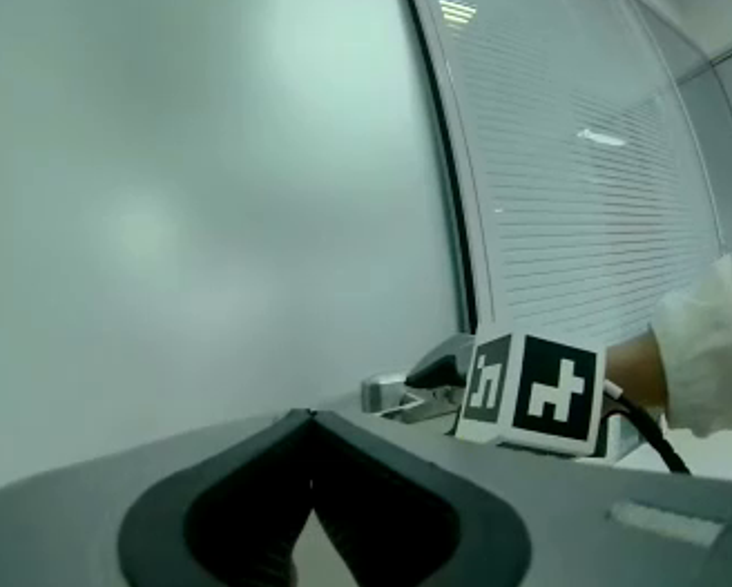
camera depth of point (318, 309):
43 cm
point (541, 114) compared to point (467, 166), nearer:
point (467, 166)
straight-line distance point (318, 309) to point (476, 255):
25 cm
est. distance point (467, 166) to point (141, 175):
47 cm
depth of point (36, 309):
29 cm
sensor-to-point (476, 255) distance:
50 cm
